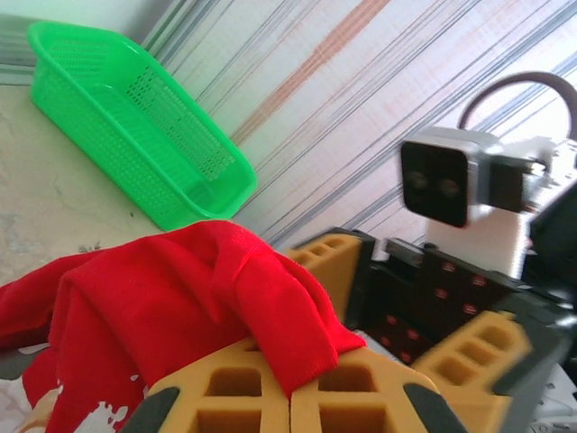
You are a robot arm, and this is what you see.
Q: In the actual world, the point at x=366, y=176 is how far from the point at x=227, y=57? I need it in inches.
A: 14.7in
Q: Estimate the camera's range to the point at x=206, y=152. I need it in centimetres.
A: 71.5cm
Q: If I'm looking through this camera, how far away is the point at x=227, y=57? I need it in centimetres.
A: 71.2cm
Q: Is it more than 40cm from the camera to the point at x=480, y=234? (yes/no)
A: no
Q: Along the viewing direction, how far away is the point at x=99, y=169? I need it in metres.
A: 0.534m
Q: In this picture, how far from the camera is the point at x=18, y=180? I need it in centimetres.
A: 42.0cm
